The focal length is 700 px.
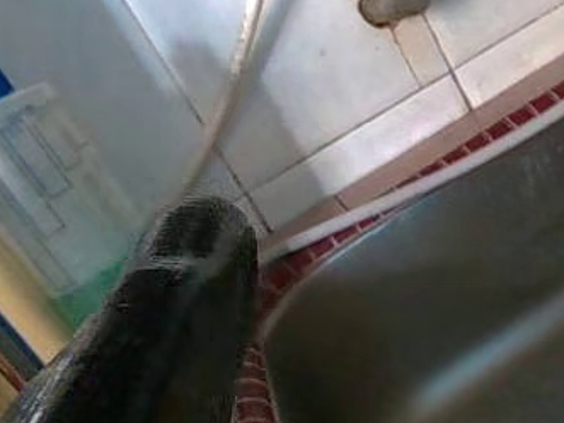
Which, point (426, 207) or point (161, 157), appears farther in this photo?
point (161, 157)

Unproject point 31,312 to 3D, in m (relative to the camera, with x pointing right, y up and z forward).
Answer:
(-0.118, -0.049, 0.347)

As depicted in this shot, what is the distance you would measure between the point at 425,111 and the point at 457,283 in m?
0.148

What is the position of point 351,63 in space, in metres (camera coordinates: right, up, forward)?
(0.054, 0.113, 0.523)

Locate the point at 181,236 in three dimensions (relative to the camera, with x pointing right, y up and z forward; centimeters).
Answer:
(-1.2, -0.3, 8.8)

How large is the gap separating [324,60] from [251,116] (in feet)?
0.230

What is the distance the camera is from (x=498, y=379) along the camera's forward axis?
0.454 m

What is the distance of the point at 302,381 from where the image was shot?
0.403 m

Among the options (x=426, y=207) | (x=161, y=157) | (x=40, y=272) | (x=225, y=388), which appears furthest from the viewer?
(x=161, y=157)

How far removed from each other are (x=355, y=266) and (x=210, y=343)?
1.251 feet

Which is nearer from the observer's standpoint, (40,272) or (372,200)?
(40,272)

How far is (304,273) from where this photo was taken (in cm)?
45.0

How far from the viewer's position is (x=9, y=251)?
1.116 feet

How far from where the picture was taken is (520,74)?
1.775 feet

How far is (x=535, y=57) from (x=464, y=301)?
219 mm

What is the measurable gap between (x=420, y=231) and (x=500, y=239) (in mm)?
60

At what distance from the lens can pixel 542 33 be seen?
0.539 meters

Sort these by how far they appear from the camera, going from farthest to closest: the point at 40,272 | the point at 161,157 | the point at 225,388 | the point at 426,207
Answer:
the point at 161,157 > the point at 426,207 > the point at 40,272 > the point at 225,388

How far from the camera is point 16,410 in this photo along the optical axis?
0.212 feet

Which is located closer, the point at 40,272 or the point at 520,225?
the point at 40,272

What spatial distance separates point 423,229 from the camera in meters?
0.457

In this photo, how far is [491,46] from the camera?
1.758 feet

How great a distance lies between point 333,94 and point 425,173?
10.4cm
